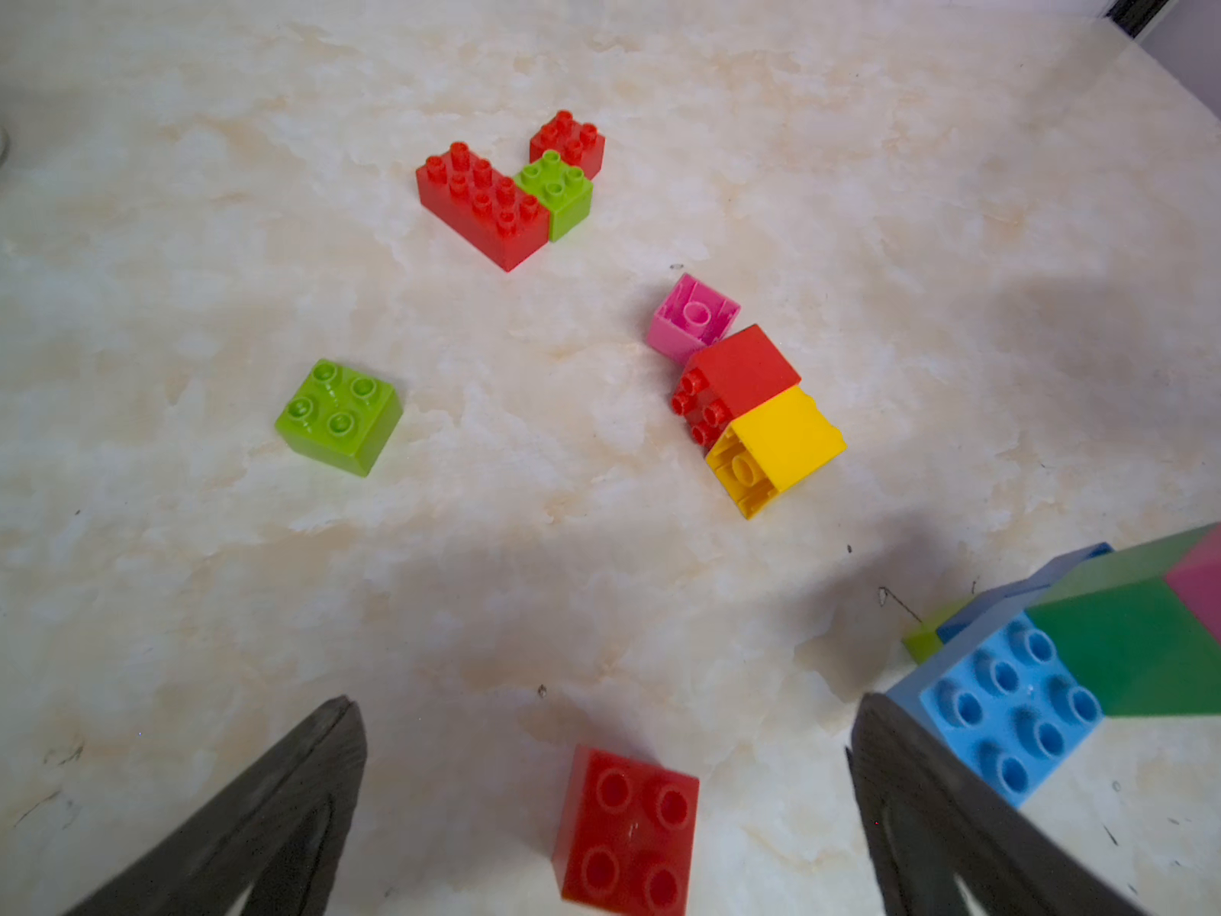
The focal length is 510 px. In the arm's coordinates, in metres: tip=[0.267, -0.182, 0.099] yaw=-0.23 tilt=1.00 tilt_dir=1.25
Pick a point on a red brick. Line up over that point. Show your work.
Red brick: at (629, 828)
Spot straight below the gripper: (559, 740)
Gap right in the picture ≈ 0.015 m
Gap up in the picture ≈ -0.020 m
Picture right, in the arm's axes = (cos(yaw), sin(yaw)) = (cos(-0.23), sin(-0.23)) = (0.974, -0.228)
Picture up, in the arm's axes = (-sin(yaw), cos(yaw)) = (0.228, 0.974)
Move = gap right × picture right + gap up × picture up = 0.015 × (0.974, -0.228) + (-0.020) × (0.228, 0.974) = (0.010, -0.023) m
Target = tip + move = (0.267, -0.182) + (0.010, -0.023) = (0.277, -0.205) m
Length of the move = √(0.010² + (-0.023)²) = 0.025 m
Lined up already (within 0.02 m)? 0.025 ≥ 0.02, so no
